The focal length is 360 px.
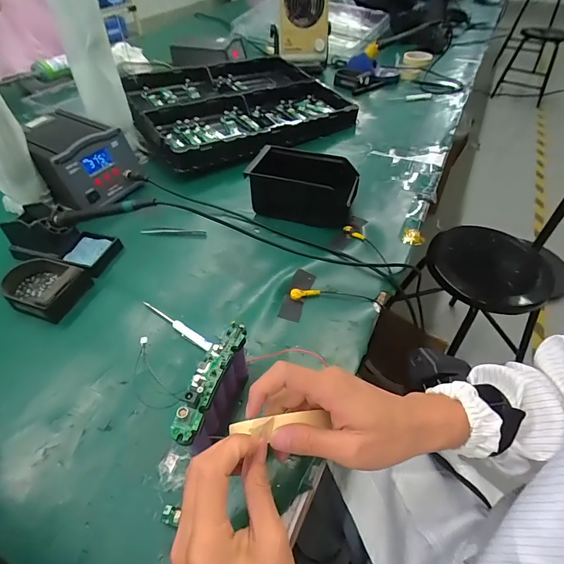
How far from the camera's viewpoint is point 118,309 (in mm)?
491

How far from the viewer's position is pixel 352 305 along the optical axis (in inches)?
19.14

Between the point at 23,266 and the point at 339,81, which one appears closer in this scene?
the point at 23,266

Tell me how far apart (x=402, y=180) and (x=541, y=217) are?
1765 mm

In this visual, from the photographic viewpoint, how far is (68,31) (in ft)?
1.938

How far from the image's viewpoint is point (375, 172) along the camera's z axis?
0.710 m

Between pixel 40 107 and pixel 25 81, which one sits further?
pixel 25 81

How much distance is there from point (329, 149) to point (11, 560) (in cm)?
78.5

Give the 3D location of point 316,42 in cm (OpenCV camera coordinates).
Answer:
(11.0, -75.6, 114.4)

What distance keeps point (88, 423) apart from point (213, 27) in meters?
1.889

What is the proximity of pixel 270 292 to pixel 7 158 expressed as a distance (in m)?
0.456

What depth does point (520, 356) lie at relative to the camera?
1116mm

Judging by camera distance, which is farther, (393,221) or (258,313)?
(393,221)

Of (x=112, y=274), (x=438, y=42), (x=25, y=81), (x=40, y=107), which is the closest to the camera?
(x=112, y=274)

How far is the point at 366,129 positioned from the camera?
2.754ft

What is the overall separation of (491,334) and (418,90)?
980mm

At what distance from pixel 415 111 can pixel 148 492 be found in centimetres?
100.2

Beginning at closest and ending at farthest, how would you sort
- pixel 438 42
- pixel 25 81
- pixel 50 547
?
pixel 50 547, pixel 25 81, pixel 438 42

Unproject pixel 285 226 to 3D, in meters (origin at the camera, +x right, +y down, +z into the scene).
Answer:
(0.005, -0.090, 0.589)

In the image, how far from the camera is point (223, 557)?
0.201 meters

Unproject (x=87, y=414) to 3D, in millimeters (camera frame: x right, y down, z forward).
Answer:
(-210, 143, 391)

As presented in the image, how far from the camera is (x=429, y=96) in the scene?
1.010 m

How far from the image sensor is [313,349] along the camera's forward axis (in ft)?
1.459
